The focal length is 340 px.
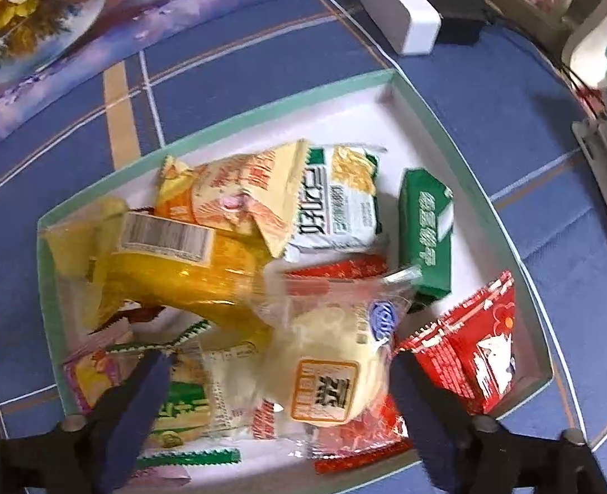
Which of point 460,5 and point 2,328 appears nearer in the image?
point 2,328

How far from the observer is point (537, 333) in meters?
0.17

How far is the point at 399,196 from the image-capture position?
0.649 feet

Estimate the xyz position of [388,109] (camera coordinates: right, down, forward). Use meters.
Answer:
(0.066, -0.105, 0.242)

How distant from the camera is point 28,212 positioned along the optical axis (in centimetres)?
24.4

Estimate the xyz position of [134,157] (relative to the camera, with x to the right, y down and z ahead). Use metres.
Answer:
(-0.135, -0.074, 0.249)

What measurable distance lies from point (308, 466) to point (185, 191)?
180mm

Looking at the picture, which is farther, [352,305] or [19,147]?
[19,147]

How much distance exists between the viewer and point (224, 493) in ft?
0.57

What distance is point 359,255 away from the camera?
204mm

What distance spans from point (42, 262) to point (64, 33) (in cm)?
23.1

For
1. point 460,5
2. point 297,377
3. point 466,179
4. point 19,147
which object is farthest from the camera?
point 19,147

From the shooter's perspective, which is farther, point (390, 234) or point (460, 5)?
point (460, 5)

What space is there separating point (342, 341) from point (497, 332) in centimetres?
8.1

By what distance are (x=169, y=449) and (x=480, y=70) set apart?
0.37 metres

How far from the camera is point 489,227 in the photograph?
0.19 meters

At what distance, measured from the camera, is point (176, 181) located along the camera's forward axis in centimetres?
19.4

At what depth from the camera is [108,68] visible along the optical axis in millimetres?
287

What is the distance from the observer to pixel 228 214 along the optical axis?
17.7cm

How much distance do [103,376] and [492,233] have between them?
0.814ft

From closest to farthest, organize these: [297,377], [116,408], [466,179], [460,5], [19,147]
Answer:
1. [116,408]
2. [297,377]
3. [466,179]
4. [460,5]
5. [19,147]

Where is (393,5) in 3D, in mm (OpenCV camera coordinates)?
(81, -206, 234)

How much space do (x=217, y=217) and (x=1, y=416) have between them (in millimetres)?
281
